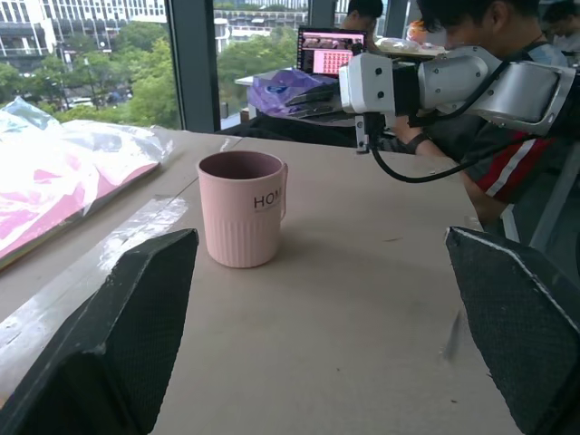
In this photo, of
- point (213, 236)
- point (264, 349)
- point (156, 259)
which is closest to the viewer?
point (156, 259)

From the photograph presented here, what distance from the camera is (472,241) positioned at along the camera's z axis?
0.09 m

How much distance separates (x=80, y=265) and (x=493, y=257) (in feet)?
1.25

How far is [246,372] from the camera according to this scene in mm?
257

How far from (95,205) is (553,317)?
50.0 cm

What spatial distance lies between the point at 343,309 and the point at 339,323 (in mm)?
17

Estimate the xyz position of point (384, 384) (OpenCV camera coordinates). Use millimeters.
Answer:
(67, 120, 254)

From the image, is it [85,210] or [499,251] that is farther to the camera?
[85,210]

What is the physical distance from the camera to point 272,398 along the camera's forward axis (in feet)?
0.79

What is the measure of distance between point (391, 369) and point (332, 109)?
247 mm

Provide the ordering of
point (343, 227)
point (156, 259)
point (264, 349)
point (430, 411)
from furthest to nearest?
point (343, 227), point (264, 349), point (430, 411), point (156, 259)

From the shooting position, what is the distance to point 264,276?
13.70 inches

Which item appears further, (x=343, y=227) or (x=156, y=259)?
(x=343, y=227)

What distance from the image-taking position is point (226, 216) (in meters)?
0.33

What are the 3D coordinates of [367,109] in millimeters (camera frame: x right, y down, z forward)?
(67, -97, 314)

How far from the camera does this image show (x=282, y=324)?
11.74 inches

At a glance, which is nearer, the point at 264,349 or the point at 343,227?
the point at 264,349

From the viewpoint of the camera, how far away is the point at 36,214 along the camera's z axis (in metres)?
0.41

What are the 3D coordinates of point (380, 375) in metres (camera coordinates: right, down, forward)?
(0.065, 0.116, 0.261)

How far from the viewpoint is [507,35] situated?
0.80 metres

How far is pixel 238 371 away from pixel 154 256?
0.693ft

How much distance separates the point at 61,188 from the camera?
1.505 feet

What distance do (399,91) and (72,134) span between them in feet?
1.75
